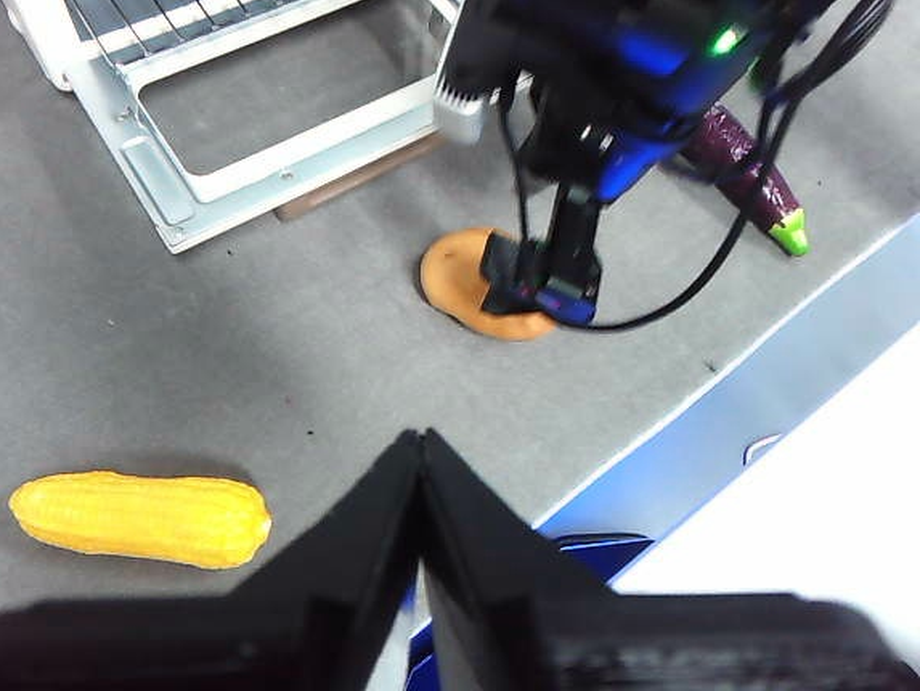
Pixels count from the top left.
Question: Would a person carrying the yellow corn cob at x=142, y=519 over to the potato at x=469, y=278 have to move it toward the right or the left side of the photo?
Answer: right

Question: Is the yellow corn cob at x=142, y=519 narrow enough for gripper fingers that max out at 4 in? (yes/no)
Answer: yes

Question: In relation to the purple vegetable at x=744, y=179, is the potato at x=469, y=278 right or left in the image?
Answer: left

